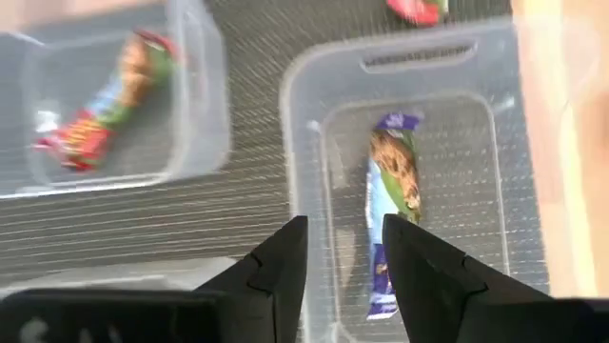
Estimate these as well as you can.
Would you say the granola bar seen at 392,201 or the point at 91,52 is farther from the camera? The point at 91,52
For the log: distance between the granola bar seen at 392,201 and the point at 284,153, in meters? About 0.087 m
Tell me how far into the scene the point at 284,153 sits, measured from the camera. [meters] About 0.235 m
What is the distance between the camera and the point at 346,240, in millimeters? About 228 mm
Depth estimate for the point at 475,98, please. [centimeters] About 21.7 cm
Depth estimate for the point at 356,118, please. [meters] About 0.228 m
